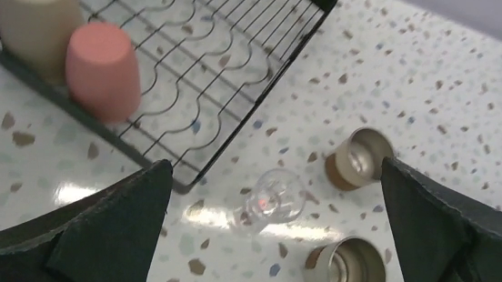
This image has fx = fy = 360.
Pulling the smooth tan cup located at (41,15) to centre it in the picture: is the trailing edge its right or left side?
Left
If the smooth tan cup located at (41,15) were dragged vertically to the bottom of the photo, would the bottom-right quarter contain it?
No
In top-left-origin pixel coordinates, is the y of the smooth tan cup located at (41,15) minus the y of the matte red-pink cup located at (102,70) positive or negative?
Negative
